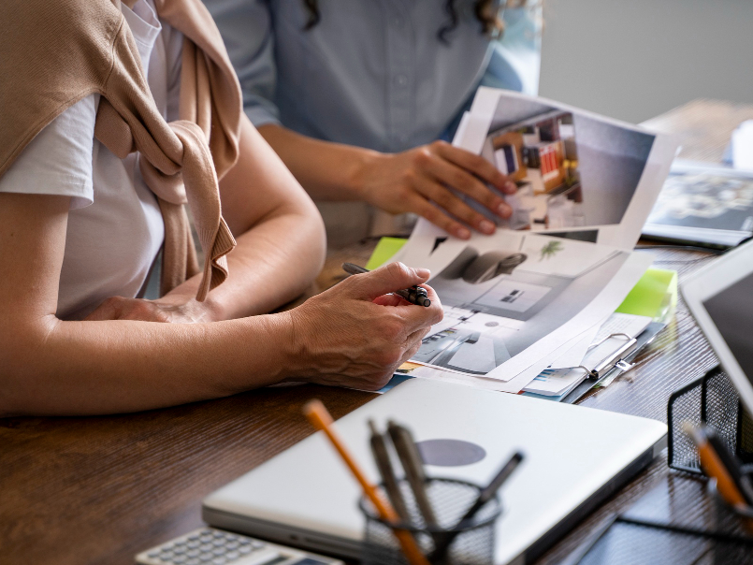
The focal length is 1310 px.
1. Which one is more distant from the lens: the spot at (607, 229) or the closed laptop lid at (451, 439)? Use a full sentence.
Of the pair the spot at (607, 229) and the closed laptop lid at (451, 439), the one farther out is the spot at (607, 229).
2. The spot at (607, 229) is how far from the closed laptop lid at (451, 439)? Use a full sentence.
The closed laptop lid at (451, 439) and the spot at (607, 229) sit about 0.58 m from each other.
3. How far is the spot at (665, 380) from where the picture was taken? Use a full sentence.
The depth of the spot at (665, 380) is 1.25 m.
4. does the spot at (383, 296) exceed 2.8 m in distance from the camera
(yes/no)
No
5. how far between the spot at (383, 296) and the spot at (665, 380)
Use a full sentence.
The real-world distance between the spot at (383, 296) and the spot at (665, 380) is approximately 0.28 m.
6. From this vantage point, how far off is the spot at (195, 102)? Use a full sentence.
The spot at (195, 102) sits 1.44 m from the camera.
